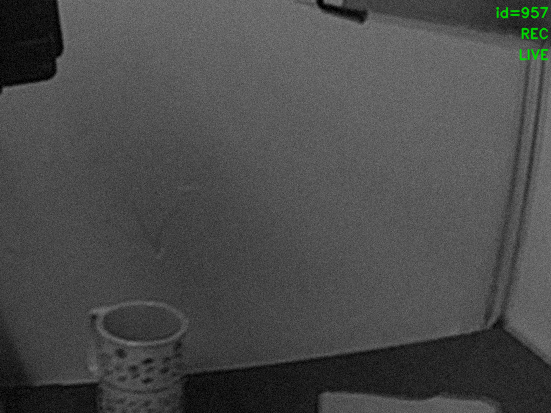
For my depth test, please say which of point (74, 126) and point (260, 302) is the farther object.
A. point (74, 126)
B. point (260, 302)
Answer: B. point (260, 302)
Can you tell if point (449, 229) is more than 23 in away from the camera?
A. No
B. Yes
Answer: B. Yes
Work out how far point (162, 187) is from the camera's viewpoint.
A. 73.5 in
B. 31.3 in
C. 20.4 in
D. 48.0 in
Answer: B. 31.3 in
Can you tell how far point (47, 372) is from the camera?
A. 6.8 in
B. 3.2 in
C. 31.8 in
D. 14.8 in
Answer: C. 31.8 in
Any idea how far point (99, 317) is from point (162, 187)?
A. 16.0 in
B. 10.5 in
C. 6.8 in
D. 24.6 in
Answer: C. 6.8 in
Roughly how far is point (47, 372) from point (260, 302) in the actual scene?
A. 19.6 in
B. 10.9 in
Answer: B. 10.9 in
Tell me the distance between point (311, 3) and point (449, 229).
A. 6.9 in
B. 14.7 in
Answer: B. 14.7 in
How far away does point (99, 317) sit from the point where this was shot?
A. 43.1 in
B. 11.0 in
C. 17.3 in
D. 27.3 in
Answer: D. 27.3 in
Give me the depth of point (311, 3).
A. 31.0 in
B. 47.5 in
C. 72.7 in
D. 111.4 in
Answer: A. 31.0 in
